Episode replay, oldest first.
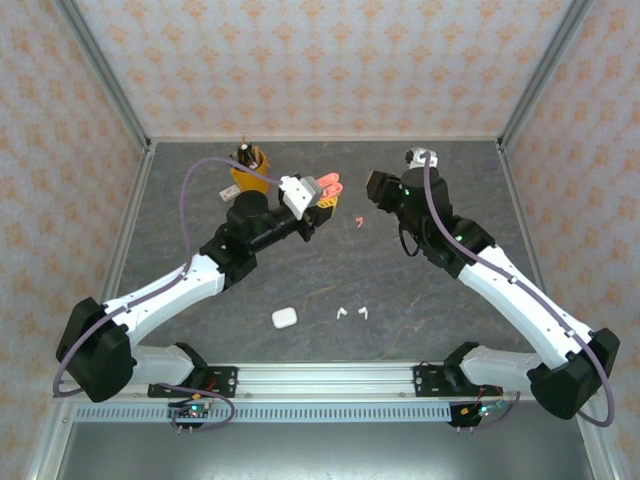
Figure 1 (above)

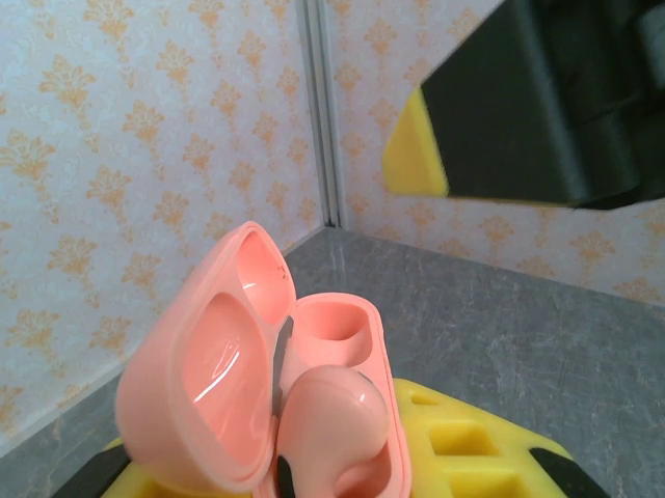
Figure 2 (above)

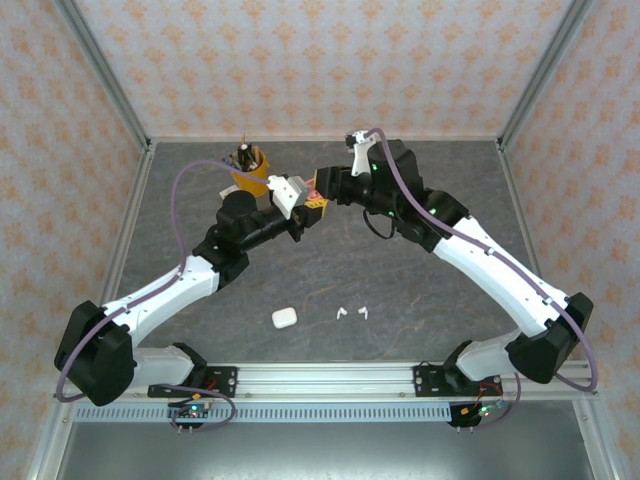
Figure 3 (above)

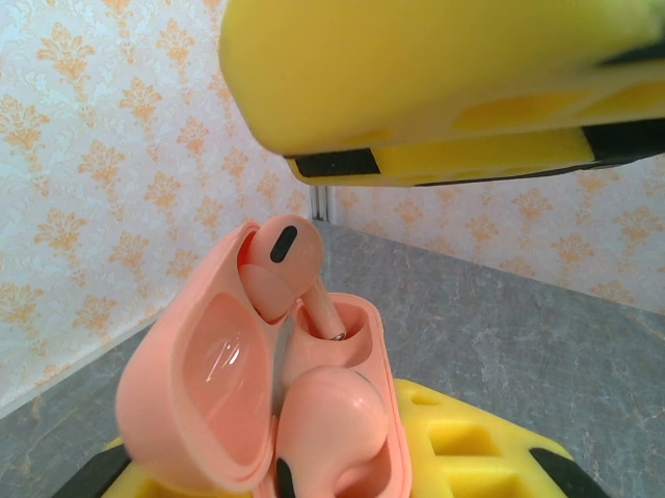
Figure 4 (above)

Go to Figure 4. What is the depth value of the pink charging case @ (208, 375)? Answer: The photo places the pink charging case @ (208, 375) at a depth of 6.1 cm.
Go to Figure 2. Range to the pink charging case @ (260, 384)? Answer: By my estimate, the pink charging case @ (260, 384) is 6.7 cm from the camera.
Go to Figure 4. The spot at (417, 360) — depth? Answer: The spot at (417, 360) has a depth from the camera of 49.5 cm.
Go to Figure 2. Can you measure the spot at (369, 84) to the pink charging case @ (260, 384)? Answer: The 3D distance between the spot at (369, 84) and the pink charging case @ (260, 384) comes to 72.3 cm.
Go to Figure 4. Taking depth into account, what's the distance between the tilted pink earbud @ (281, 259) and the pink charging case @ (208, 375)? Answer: The distance from the tilted pink earbud @ (281, 259) to the pink charging case @ (208, 375) is 2.7 cm.
